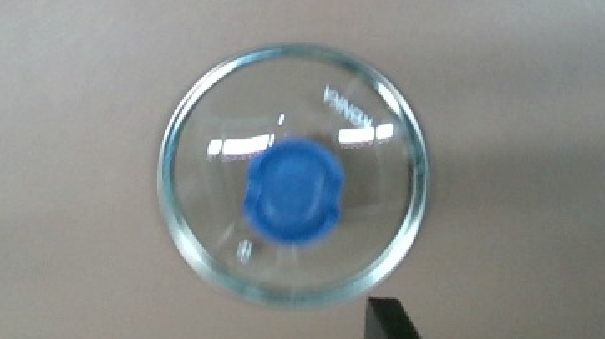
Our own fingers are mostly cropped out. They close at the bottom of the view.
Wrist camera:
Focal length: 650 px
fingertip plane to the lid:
216 mm
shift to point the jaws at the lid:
right 56 mm, then up 6 mm
